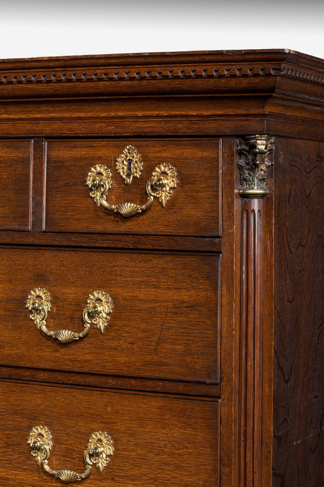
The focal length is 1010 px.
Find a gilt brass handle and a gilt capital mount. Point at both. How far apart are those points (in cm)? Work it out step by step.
Gilt brass handle: pixel (155, 182), depth ≈ 155.3 cm
Gilt capital mount: pixel (254, 164), depth ≈ 151.5 cm
Difference in the image plane ≈ 15.0 cm
Depth difference = 155.3 − 151.5 = 3.8 cm
Straight-line distance = √(difference in the image plane² + depth difference²) = √(15.0² + 3.8²) = 15.5 cm
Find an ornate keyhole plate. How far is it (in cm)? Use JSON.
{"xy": [129, 164], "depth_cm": 157.7}
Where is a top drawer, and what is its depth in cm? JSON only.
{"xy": [153, 220], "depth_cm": 156.9}
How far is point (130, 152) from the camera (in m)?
1.575
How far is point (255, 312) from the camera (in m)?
1.534
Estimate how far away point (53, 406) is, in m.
1.626
